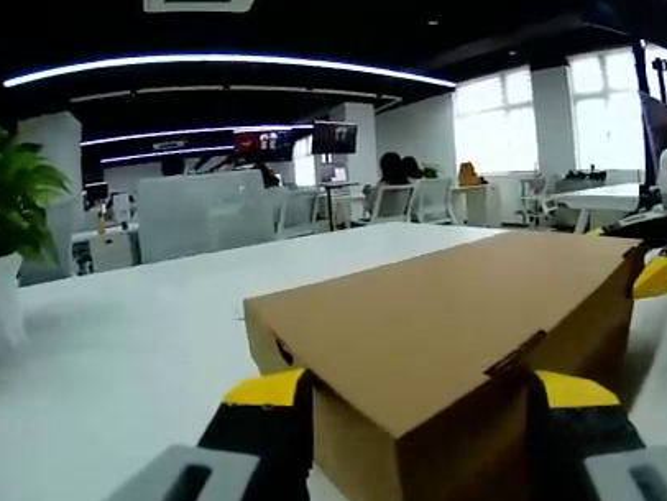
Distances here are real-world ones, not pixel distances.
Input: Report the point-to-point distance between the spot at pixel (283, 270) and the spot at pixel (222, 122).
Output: 6.01 metres.
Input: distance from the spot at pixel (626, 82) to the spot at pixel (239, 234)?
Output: 4.84 metres.
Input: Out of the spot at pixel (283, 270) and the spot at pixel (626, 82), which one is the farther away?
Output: The spot at pixel (626, 82).
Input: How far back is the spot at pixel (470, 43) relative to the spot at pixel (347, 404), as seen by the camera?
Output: 3.70 metres.
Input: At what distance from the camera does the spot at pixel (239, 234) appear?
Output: 1.11 metres.
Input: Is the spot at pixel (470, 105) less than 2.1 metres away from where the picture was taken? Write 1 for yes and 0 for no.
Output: 0
